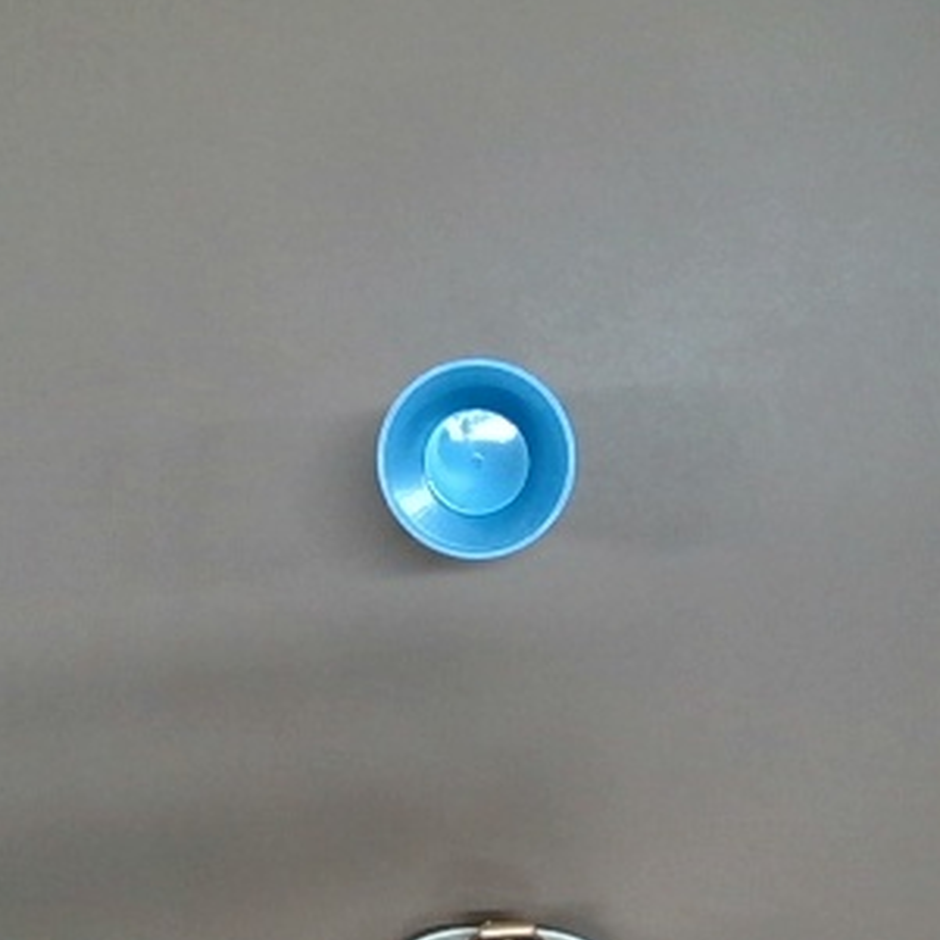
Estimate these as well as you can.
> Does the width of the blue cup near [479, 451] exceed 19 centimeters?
No
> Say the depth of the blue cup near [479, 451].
57.9 centimeters from the camera.
